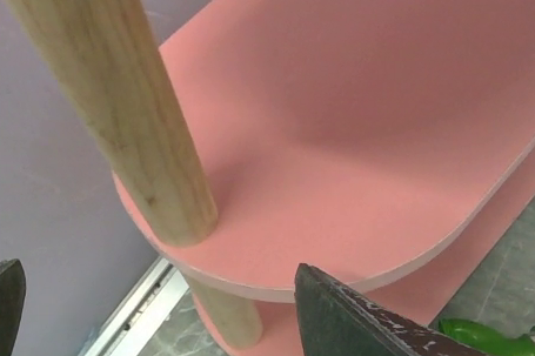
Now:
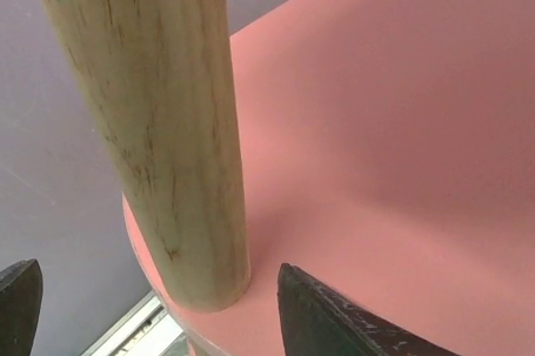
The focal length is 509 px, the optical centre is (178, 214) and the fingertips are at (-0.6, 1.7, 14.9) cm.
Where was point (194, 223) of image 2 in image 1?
[160, 175]
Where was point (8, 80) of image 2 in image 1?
[6, 92]
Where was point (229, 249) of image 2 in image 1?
[192, 192]
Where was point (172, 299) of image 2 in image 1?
[159, 240]
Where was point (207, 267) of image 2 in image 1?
[179, 208]
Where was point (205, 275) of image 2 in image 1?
[179, 215]
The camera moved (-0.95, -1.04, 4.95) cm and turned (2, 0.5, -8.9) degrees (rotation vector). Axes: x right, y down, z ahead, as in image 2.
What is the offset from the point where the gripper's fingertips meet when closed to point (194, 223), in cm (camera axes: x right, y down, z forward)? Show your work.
In image 1: (160, 175)
Lens distortion: small
Without the rotation = (160, 175) rotated by (-2, -0.5, 8.9) degrees = (160, 190)
Shift in x = 160 - 194 = -34 px
Pixels from centre = 160 - 178 = -18 px
Depth = (focal length × move right - pixels from centre × move ahead) / shift = (509 × (-0.95) - (-18) × 4.95) / (-34) = (-483.55 - (-89.1)) / (-34) = -394.45 / (-34) = 11.6 cm
Right of the camera = (x - centre x) × depth / focal length = (194 - 178) × 11.6 / 509 = 0.4 cm
Down from the camera = (y - centre y) × depth / focal length = (223 - 214) × 11.6 / 509 = 0.2 cm
From the fingertips = (right, down, depth) - fingertips = (0.4, 0.2, 11.6) - (-0.6, 1.7, 14.9) = (1.0, -1.5, -3.3) cm
Between the fingers? no
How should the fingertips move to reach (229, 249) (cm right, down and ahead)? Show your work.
In image 1: (192, 192)
Lens distortion: small
Without the rotation = (192, 192) rotated by (-2, -0.5, 8.9) degrees = (189, 212)
Shift in x = 189 - 229 = -40 px
Pixels from centre = 189 - 178 = 11 px
Depth = (focal length × move right - pixels from centre × move ahead) / shift = (509 × (-0.95) - 11 × 4.95) / (-40) = (-483.55 - 54.45) / (-40) = -538 / (-40) = 13.4 cm
Right of the camera = (x - centre x) × depth / focal length = (229 - 178) × 13.4 / 509 = 1.3 cm
Down from the camera = (y - centre y) × depth / focal length = (249 - 214) × 13.4 / 509 = 0.9 cm
From the fingertips = (right, down, depth) - fingertips = (1.3, 0.9, 13.4) - (-0.6, 1.7, 14.9) = (1.9, -0.8, -1.5) cm
Between the fingers? maybe
